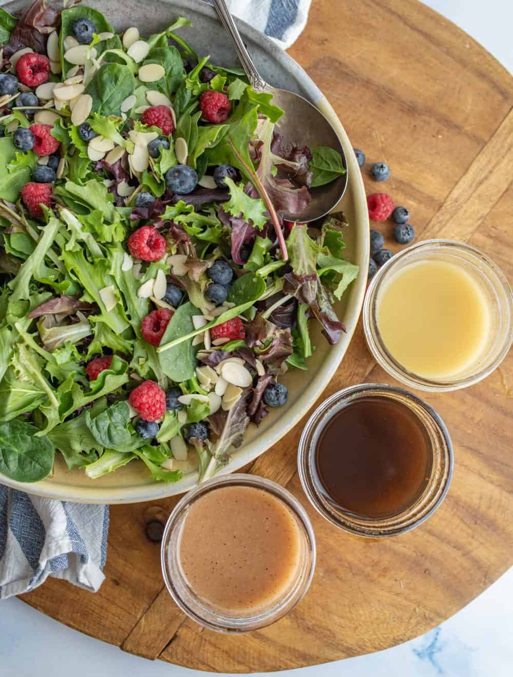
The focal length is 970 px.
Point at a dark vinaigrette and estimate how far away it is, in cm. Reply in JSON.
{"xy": [373, 457], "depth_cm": 51.6}
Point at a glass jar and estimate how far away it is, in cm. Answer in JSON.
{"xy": [208, 609], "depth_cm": 50.2}
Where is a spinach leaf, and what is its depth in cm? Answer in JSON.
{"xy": [184, 350], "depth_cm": 45.6}
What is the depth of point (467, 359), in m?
0.506
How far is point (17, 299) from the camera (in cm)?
44.8
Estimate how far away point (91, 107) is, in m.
0.455
